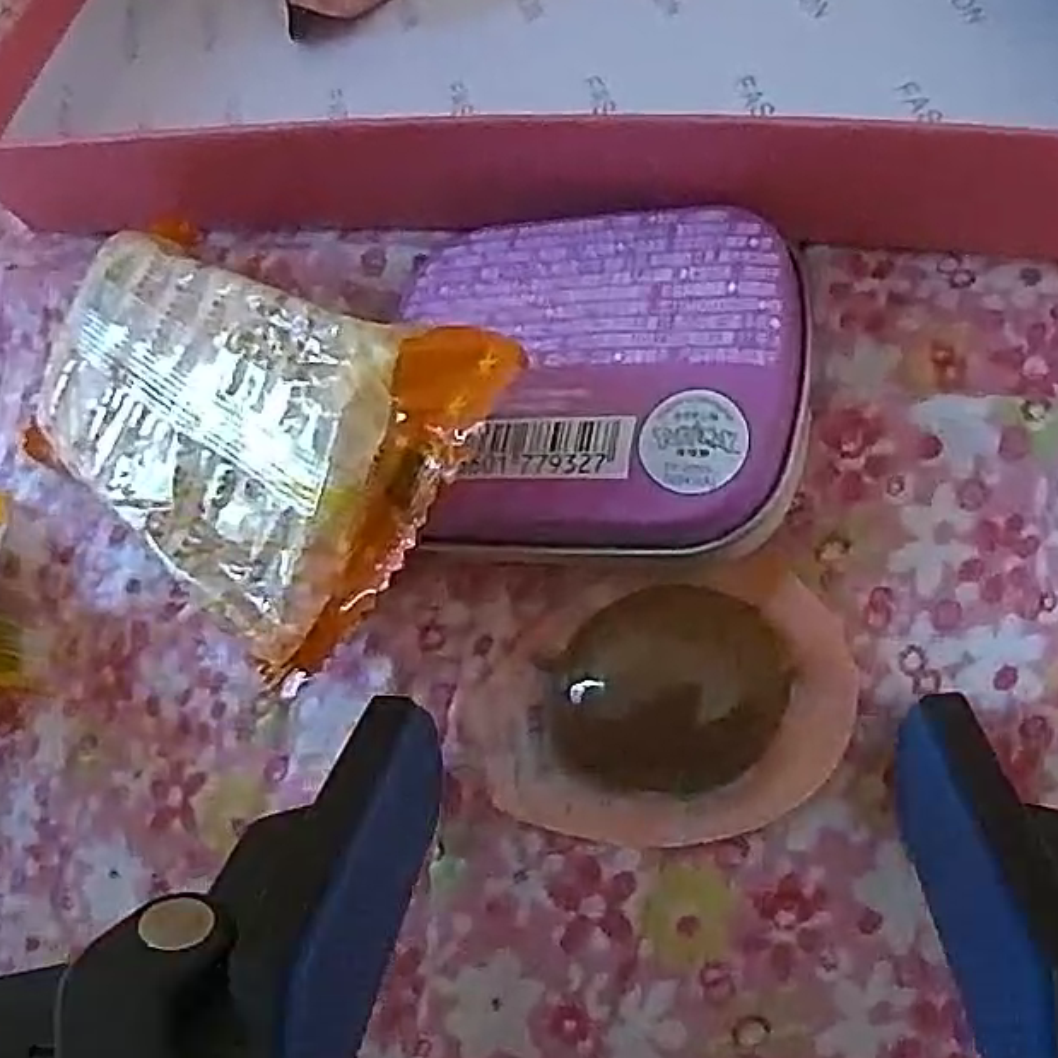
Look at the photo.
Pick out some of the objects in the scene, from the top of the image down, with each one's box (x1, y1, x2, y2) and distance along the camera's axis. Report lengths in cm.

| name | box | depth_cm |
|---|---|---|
| purple tin box | [402, 209, 808, 561] | 12.2 |
| orange clear snack package | [27, 232, 525, 685] | 11.8 |
| brown candy | [545, 583, 795, 796] | 11.8 |

